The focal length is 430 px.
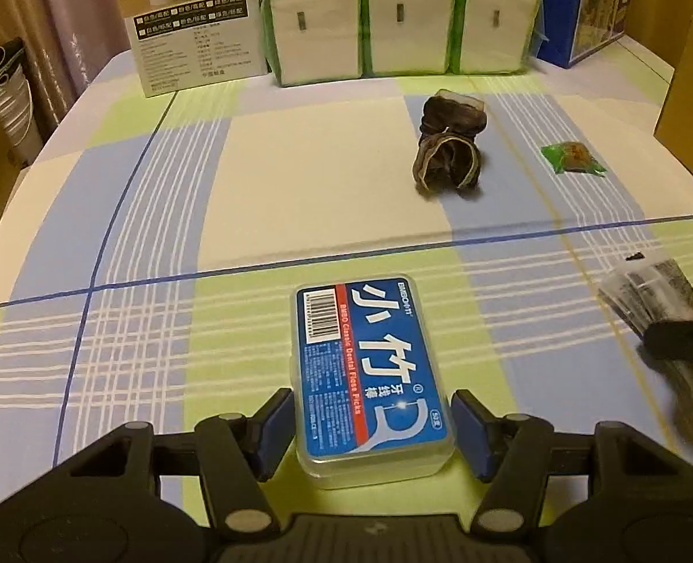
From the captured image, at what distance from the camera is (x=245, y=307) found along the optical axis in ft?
0.71

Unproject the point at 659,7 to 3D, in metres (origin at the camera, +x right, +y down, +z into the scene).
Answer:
(0.543, -0.498, 0.499)

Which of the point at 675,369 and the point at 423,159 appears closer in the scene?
the point at 675,369

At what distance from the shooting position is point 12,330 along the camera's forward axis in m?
0.21

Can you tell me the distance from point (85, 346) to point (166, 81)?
0.953 ft

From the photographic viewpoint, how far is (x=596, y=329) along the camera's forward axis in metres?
0.19

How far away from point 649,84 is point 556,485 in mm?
492

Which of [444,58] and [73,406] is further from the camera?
[444,58]

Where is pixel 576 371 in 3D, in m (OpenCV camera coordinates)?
(0.108, 0.042, 0.180)

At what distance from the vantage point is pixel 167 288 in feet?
0.75

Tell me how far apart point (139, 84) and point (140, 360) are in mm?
359

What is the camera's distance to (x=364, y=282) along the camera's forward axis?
0.17 m

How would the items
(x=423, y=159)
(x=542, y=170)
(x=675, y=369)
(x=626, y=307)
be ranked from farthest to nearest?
1. (x=542, y=170)
2. (x=423, y=159)
3. (x=626, y=307)
4. (x=675, y=369)

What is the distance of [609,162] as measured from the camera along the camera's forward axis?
283 mm

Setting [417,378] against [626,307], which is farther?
[626,307]

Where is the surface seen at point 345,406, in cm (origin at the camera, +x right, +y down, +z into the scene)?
(0.0, 4.1, 14.0)

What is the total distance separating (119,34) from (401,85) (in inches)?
49.04

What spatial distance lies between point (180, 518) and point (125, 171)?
312mm

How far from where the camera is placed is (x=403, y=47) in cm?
35.0

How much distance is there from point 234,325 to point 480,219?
152 millimetres

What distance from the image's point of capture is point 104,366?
0.20 meters

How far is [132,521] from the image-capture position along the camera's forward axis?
0.06 m

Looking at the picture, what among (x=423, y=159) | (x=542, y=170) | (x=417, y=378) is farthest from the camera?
(x=542, y=170)
